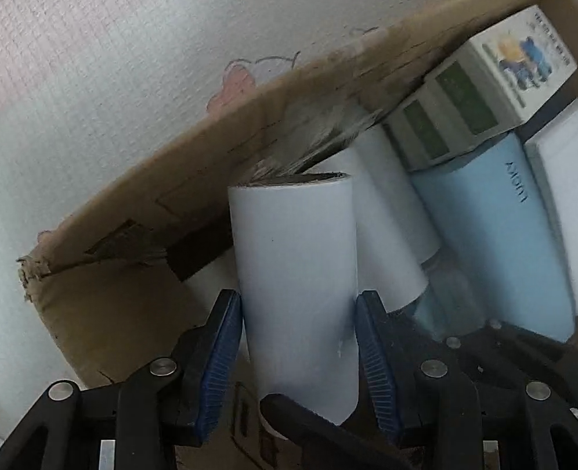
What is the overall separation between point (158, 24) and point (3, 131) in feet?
0.572

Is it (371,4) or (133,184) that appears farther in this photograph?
(371,4)

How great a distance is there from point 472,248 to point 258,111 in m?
0.156

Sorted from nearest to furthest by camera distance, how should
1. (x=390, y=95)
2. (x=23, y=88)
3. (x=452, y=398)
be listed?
(x=452, y=398) → (x=390, y=95) → (x=23, y=88)

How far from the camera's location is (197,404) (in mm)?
73

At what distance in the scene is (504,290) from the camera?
0.628 ft

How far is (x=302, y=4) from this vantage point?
11.20 inches

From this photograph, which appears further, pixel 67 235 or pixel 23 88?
pixel 23 88

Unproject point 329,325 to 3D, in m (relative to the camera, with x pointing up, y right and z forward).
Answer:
(-0.030, 0.013, 0.115)

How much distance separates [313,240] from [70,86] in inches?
10.93

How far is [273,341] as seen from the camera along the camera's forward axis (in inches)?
4.63

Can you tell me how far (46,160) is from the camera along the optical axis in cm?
25.3

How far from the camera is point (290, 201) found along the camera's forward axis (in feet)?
0.349

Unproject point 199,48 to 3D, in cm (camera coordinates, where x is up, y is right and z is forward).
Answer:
(16.0, -7.9, 27.3)

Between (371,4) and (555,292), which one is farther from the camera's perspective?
(371,4)

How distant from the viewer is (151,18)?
0.855ft

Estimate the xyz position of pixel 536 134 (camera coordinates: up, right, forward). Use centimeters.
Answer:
(5.7, 14.5, 16.7)

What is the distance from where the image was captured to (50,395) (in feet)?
0.220

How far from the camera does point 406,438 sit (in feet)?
0.210

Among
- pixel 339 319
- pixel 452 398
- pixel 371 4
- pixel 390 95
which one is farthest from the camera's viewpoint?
pixel 371 4

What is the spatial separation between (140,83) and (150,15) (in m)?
0.067

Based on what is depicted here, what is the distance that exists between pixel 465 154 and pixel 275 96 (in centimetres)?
14.0

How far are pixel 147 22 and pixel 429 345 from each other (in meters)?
0.323
